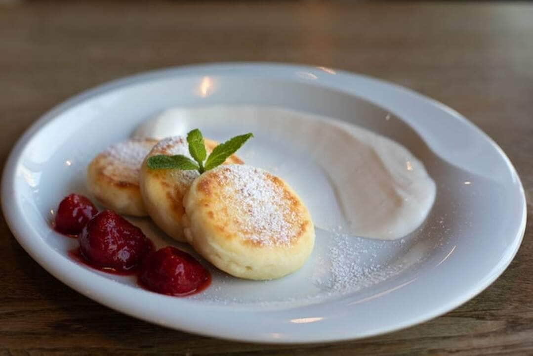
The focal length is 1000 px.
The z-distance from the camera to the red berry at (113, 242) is 465mm.
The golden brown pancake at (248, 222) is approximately 64mm in width.
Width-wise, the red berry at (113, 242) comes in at 33mm.
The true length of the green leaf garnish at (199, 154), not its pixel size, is 55mm.
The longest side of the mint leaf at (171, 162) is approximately 26mm.
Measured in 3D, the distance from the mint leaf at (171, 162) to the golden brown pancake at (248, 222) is 56mm.
